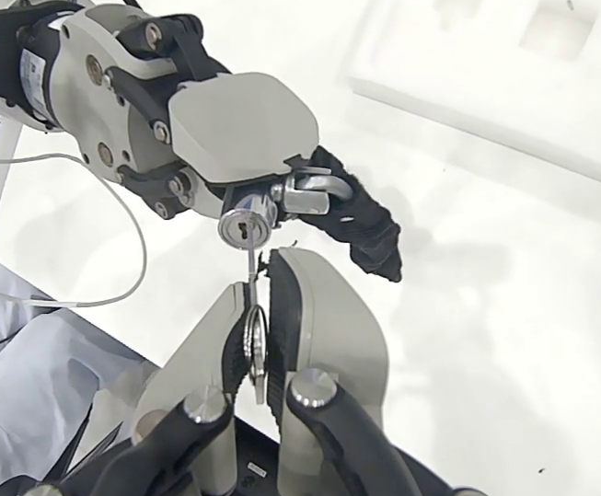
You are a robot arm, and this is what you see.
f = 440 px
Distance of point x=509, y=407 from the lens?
0.414 meters
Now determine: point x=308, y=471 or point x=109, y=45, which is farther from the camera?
Point x=109, y=45
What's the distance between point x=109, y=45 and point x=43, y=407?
0.729 meters
